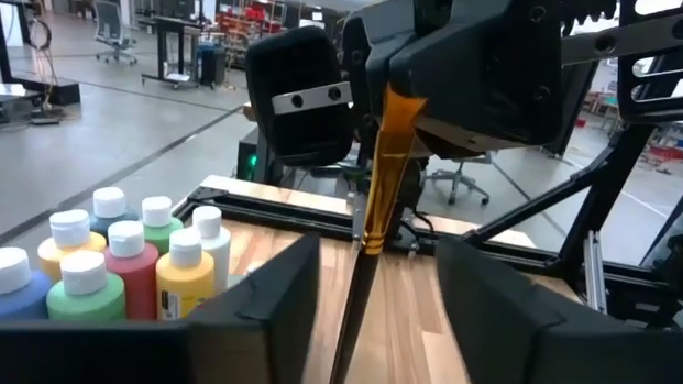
### For this image, determine the depth of the brush at <376, 203>. I need it in meters. Digits only.
0.09

### Can you tell how far the spot at <130, 65> is from the camera? I need it in meters. Digits only.
5.39

### What's the distance from my viewpoint to the spot at <311, 370>? I need it in meters. Digits only.
0.40

### Given 4 meters, is the spot at <144, 167> nearer the camera than that? Answer yes or no.
yes

### the camera and the spot at <492, 360> more than 0.05 meters apart? Answer yes or no.
yes

### Which one is closer up, the spot at <591, 217> or the spot at <163, 163>?
spot at <591, 217>

### Has the spot at <590, 119> got more than 3 meters of space between it and the camera? Answer yes or no.
yes

